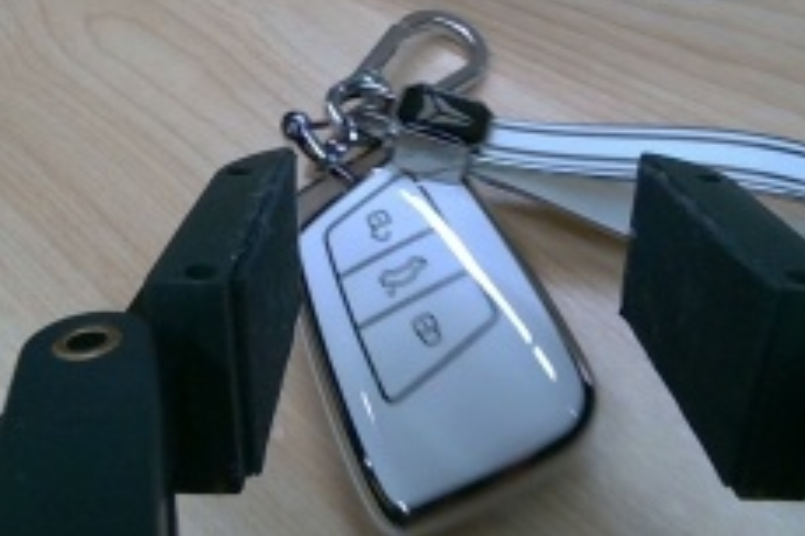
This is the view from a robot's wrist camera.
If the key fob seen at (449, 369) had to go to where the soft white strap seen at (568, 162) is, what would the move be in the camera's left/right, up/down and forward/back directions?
Right 22 millimeters / up 33 millimeters / forward 15 millimeters
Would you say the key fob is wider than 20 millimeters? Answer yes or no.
Yes
